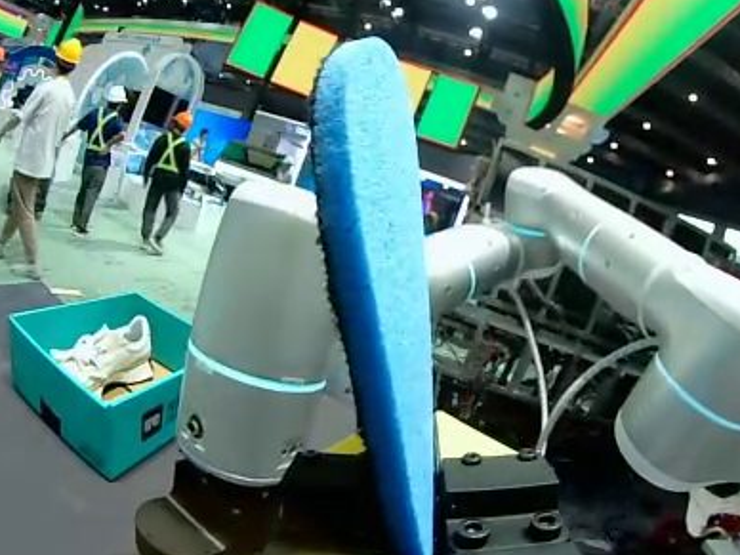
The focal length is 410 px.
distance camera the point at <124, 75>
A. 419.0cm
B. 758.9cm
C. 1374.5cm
A
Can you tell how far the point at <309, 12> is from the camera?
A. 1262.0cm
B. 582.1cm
B
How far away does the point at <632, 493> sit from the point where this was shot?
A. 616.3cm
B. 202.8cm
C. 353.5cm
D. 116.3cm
B
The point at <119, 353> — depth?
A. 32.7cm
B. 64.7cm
B
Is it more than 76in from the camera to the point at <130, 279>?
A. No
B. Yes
B
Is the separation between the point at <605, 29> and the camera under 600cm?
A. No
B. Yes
B
